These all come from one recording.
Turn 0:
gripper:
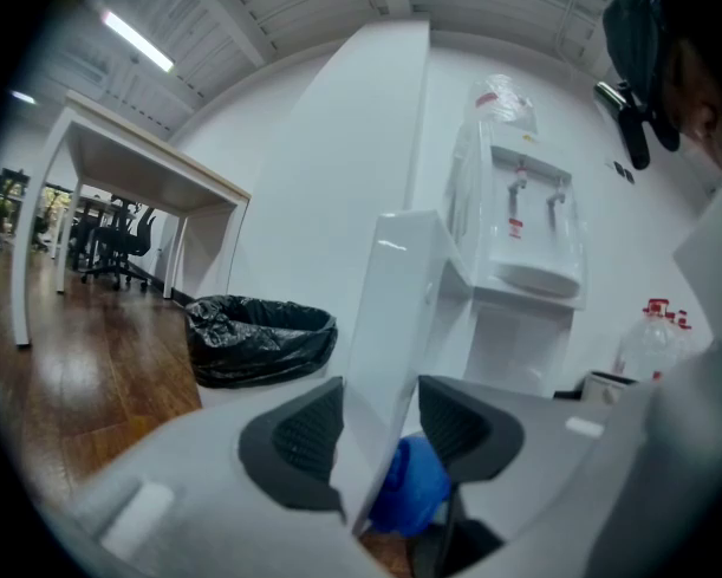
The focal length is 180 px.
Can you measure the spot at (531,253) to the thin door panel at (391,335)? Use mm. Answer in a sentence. The distance of the spot at (531,253) from the thin door panel at (391,335) is about 400 mm.
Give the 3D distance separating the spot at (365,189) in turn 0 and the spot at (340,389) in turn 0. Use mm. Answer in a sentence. A string stretched from the spot at (365,189) in turn 0 to the spot at (340,389) in turn 0 would measure 465 mm.
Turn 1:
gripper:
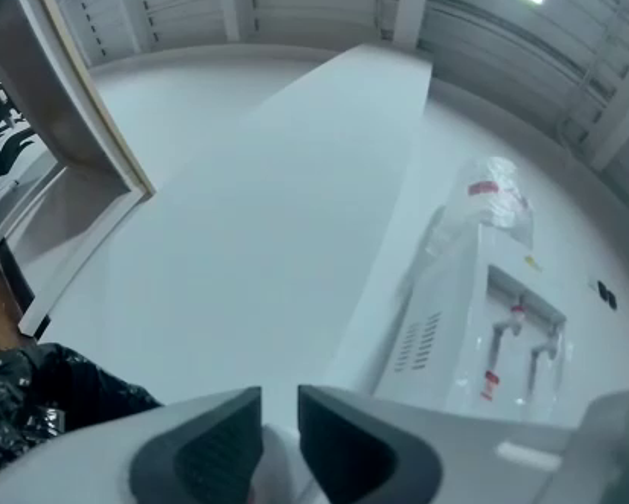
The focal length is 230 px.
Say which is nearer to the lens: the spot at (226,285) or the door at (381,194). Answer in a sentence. Between the spot at (226,285) and the door at (381,194), the one more in the foreground is the spot at (226,285).
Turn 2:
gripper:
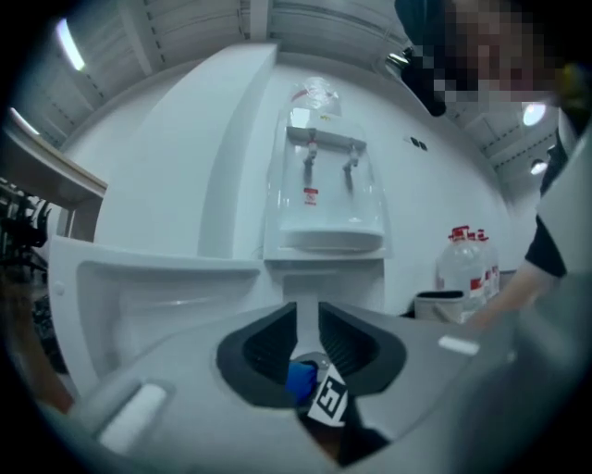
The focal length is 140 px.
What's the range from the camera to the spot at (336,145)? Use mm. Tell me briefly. The depth of the spot at (336,145) is 345 mm.
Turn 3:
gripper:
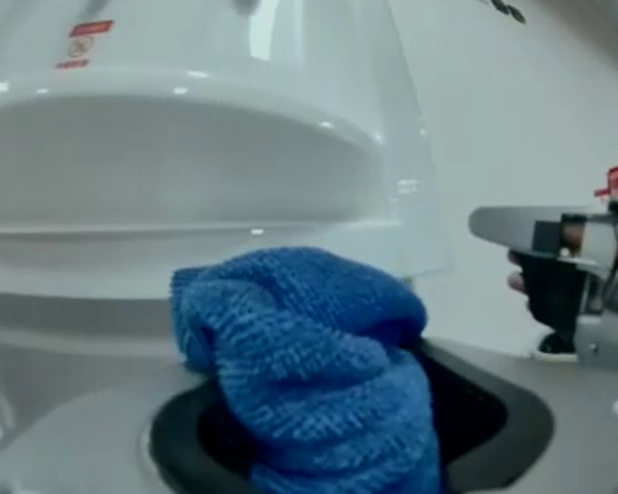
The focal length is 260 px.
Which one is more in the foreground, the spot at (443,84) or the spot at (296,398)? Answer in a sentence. Measured from the camera, the closer of the spot at (443,84) and the spot at (296,398) is the spot at (296,398).
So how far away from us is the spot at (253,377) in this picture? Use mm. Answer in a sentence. The spot at (253,377) lies at roughly 67 mm from the camera.
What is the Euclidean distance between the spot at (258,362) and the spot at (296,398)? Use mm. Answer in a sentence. The estimated distance from the spot at (296,398) to the spot at (258,362) is 15 mm.
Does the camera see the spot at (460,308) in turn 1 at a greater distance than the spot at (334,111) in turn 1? No
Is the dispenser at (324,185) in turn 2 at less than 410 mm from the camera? Yes
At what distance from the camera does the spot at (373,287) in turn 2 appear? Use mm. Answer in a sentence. Judging by eye, the spot at (373,287) in turn 2 is 322 mm from the camera.
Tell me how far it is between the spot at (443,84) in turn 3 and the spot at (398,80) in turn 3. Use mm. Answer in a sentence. The actual distance between the spot at (443,84) in turn 3 and the spot at (398,80) in turn 3 is close to 131 mm.
